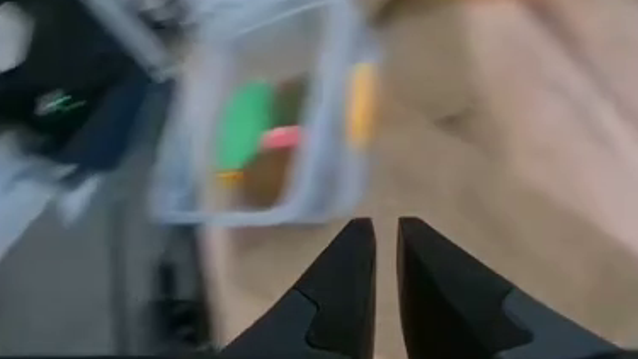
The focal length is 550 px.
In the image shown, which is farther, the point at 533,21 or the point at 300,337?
the point at 533,21

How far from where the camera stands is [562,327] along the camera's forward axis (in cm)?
6.4

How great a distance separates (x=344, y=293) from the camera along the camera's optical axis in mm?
74

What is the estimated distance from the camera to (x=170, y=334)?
0.404 meters

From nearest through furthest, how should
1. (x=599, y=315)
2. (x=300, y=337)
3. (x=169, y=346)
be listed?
(x=300, y=337) < (x=599, y=315) < (x=169, y=346)

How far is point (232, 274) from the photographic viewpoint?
1.417 feet

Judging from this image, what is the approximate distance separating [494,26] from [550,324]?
305 millimetres

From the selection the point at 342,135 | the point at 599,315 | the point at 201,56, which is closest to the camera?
the point at 599,315

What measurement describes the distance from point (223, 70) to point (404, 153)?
0.609 ft

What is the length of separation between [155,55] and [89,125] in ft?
0.741

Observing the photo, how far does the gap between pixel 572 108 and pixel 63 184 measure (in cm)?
178.2

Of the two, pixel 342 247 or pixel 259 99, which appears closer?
pixel 342 247

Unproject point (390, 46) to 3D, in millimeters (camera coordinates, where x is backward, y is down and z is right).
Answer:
(-386, -95, 51)

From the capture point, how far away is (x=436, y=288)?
0.076 m

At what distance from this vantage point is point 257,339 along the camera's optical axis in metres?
0.063

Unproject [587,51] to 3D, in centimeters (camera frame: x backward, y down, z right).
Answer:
(-28.8, -6.9, 14.5)

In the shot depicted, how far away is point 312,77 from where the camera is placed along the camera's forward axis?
0.409 metres

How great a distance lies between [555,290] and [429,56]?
6.77 inches

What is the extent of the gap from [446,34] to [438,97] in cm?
4.9

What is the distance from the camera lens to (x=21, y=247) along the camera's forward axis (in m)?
3.184

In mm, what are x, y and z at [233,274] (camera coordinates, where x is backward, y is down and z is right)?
(-429, 72, -64)

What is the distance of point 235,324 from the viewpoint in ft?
1.382

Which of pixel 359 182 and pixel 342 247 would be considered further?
pixel 359 182
